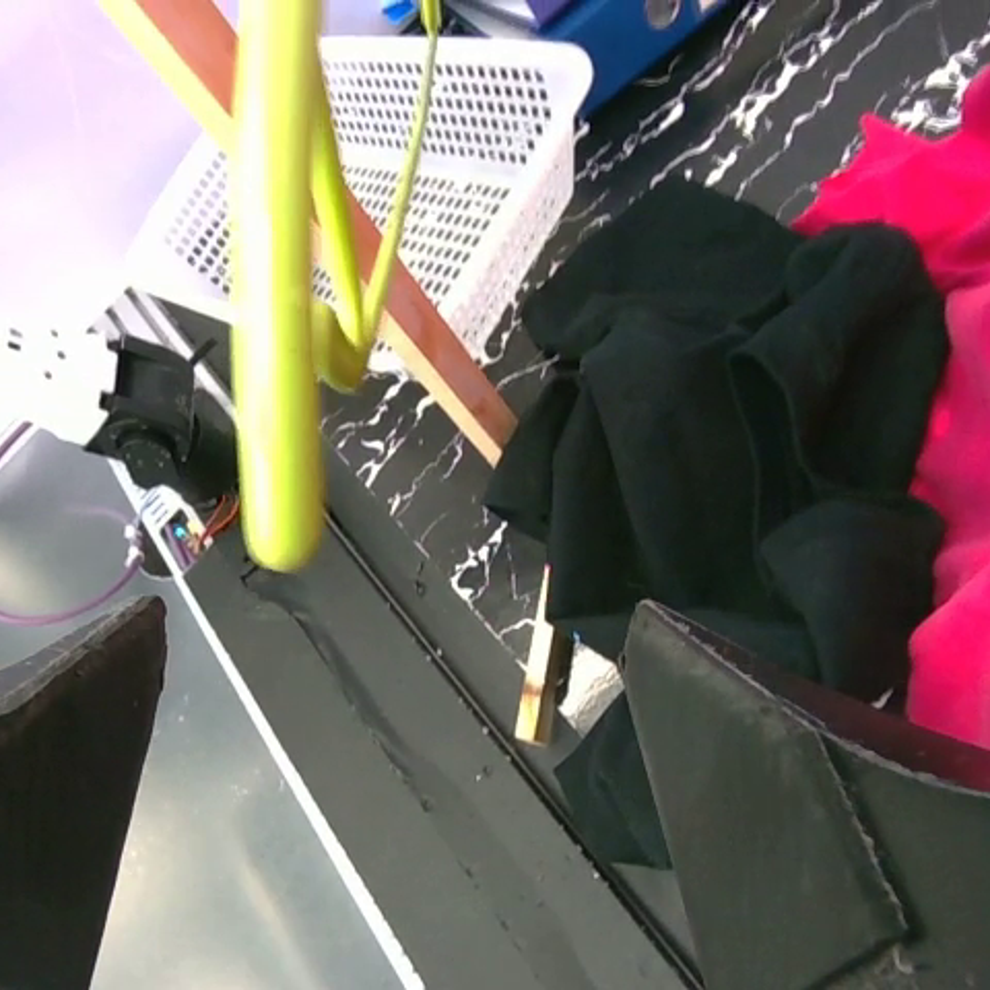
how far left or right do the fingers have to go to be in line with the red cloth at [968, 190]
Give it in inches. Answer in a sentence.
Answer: The left/right displacement of the red cloth at [968, 190] relative to the tool tip is 11.9 in right.
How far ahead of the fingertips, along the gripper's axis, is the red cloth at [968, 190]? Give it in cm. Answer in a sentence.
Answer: Along where the gripper points, the separation between its tips and the red cloth at [968, 190] is 31.3 cm.
